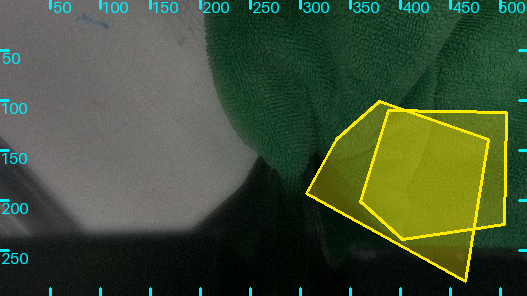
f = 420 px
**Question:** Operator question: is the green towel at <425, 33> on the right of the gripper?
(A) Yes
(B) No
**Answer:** A

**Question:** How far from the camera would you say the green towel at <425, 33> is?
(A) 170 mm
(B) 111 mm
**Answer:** B

